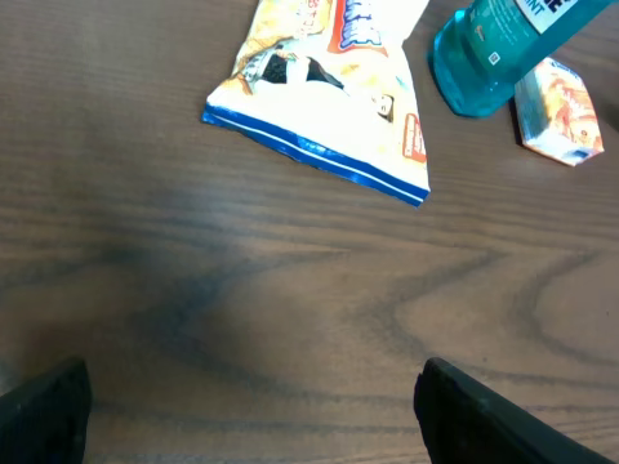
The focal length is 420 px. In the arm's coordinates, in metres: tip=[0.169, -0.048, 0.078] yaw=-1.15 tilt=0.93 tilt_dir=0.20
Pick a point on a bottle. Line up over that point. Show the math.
Bottle: at (501, 34)
Going straight down, the gripper lands at: (185, 403)
Error right in the picture ~ 0.171 m
Error up in the picture ~ 0.213 m
Picture right, in the arm's axes = (cos(yaw), sin(yaw)) = (cos(-1.15), sin(-1.15)) = (0.408, -0.913)
Picture up, in the arm's axes = (-sin(yaw), cos(yaw)) = (0.913, 0.408)
Move = error right * picture right + error up * picture up = 0.171 * (0.408, -0.913) + 0.213 * (0.913, 0.408) = (0.264, -0.069) m
Goal = tip + move = (0.169, -0.048) + (0.264, -0.069) = (0.433, -0.117) m
Distance to move = sqrt(0.264**2 + (-0.069)**2) = 0.273 m
Lined up already (within 0.02 m)? 0.273 >= 0.02, so no
